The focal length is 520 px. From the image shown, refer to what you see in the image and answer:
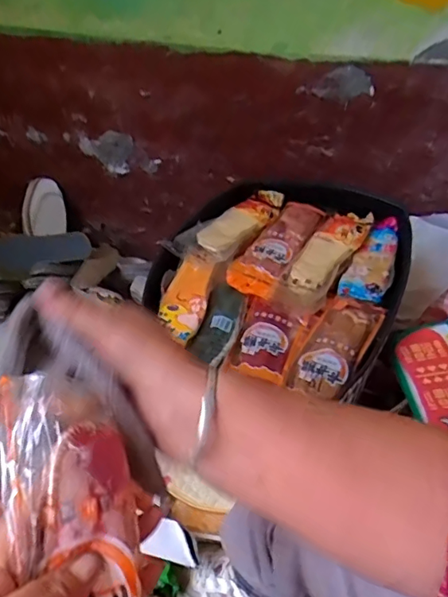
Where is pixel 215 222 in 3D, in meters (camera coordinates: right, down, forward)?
(-0.016, -0.133, 0.910)

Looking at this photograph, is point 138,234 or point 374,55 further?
point 138,234

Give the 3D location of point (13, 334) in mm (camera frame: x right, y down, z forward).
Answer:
(-125, 21, 303)

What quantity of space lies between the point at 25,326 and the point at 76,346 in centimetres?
3.5

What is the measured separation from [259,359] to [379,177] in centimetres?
62.0

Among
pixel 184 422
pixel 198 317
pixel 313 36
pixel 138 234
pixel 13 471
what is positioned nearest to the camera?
pixel 13 471

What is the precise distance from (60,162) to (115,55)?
0.904 ft

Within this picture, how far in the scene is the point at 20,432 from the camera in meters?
0.257

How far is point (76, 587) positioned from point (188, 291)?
566 mm

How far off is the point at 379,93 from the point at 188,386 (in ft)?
3.047

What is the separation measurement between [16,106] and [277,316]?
0.722 meters

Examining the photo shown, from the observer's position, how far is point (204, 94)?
1.038 metres

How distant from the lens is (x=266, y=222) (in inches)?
36.91

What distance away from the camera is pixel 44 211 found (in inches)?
44.96

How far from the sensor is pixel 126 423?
30.5cm

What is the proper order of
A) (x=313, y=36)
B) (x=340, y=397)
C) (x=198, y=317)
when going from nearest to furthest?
(x=340, y=397) < (x=198, y=317) < (x=313, y=36)

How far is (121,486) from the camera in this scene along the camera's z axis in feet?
0.931

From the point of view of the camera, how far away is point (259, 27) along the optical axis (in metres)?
1.019

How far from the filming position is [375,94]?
1.052 m

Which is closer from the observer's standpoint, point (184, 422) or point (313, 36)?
point (184, 422)

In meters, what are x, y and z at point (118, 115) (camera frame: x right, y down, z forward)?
(-0.222, -0.382, 1.085)

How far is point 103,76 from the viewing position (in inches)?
40.56
